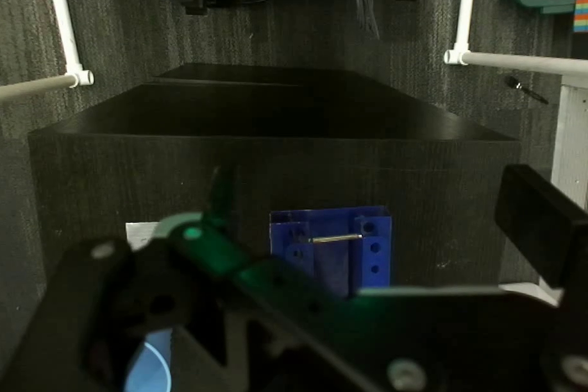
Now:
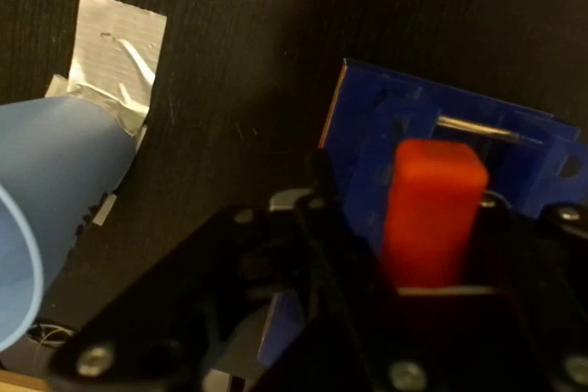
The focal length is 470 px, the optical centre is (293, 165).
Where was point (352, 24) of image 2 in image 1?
[269, 196]
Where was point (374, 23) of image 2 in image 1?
[280, 192]
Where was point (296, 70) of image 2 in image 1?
[249, 227]
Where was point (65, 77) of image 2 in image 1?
hidden
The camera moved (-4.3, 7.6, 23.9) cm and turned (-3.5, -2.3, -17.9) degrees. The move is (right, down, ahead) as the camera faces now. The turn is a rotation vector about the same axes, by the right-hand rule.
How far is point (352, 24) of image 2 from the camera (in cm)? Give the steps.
Match in image 1: (269, 196)
Lens distortion: small
Corrected for the turn = (269, 196) rotated by (3.5, 2.3, 17.9) degrees = (284, 162)
Shift in y = 162 - 24 = 138 px
Pixels from centre = 162 - 165 = -3 px
Depth = (focal length * move down - pixels from centre * move ahead) / shift = (470 * 7.6 - (-3) * 23.9) / 138 = (3572 - (-71.7)) / 138 = 3643.7 / 138 = 26.4 cm
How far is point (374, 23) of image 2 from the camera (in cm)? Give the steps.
Match in image 1: (280, 192)
Lens distortion: small
Corrected for the turn = (280, 192) rotated by (3.5, 2.3, 17.9) degrees = (295, 161)
Shift in y = 161 - 23 = 138 px
Pixels from centre = 161 - 165 = -4 px
Depth = (focal length * move down - pixels from centre * move ahead) / shift = (470 * 7.6 - (-4) * 23.9) / 138 = (3572 - (-95.6)) / 138 = 3667.6 / 138 = 26.6 cm
